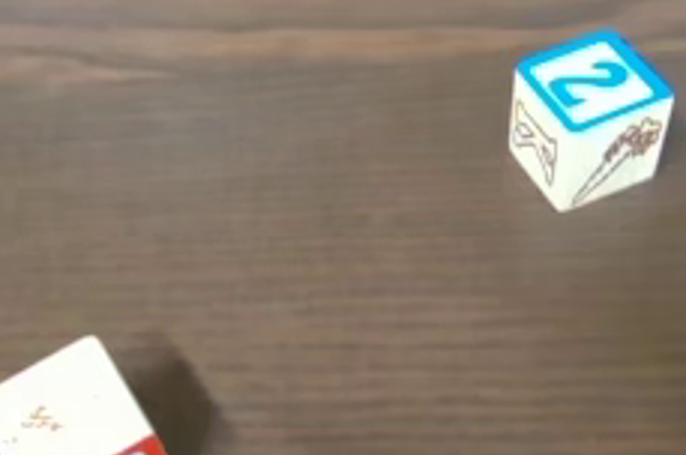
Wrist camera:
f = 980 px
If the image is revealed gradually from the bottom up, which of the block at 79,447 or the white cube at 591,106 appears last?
the white cube
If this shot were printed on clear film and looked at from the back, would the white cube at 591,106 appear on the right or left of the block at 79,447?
left
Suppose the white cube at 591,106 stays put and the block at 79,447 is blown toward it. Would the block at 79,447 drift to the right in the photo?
yes
